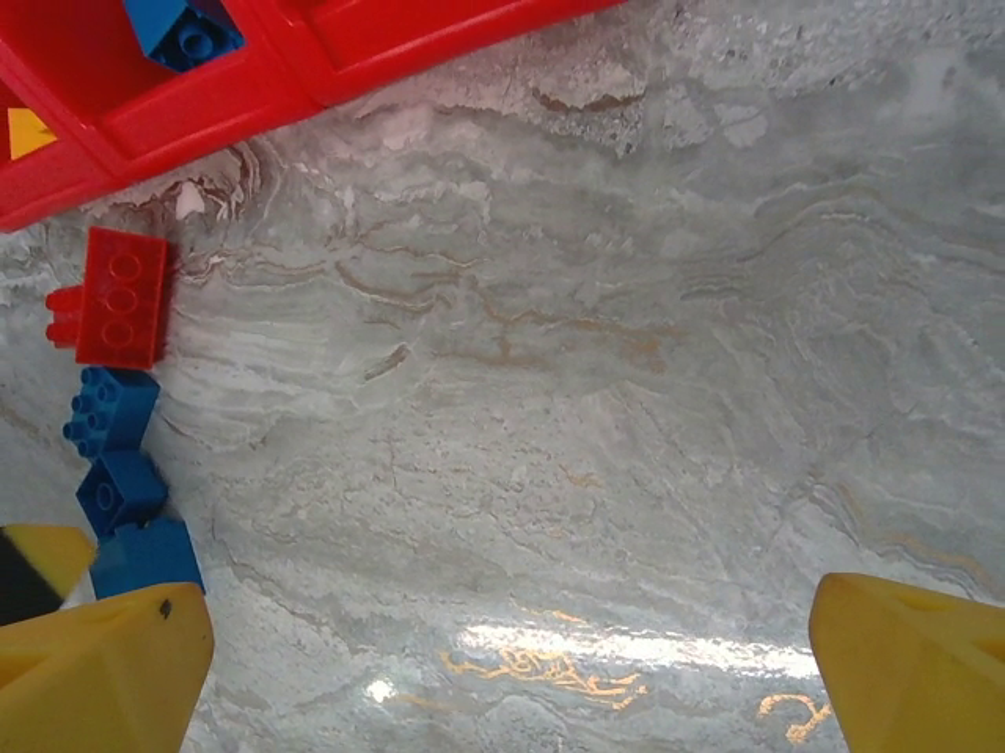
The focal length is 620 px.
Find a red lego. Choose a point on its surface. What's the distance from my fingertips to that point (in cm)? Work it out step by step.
Where the fingertips would meet: pixel (511, 609), depth ≈ 9.3 cm
Red lego: pixel (123, 295), depth ≈ 28.7 cm
Forward = object depth − fingertip depth = 28.7 − 9.3 = 19.4 cm
Right of the fingertips ≈ -18.1 cm
Down from the fingertips ≈ -7.4 cm
Straight-line distance = √(forward² + right² + down²) = √(19.4² + (-18.1)² + (-7.4)²) = 27.5 cm
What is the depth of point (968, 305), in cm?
15.4
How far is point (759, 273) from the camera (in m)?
0.177
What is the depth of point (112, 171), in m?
0.273
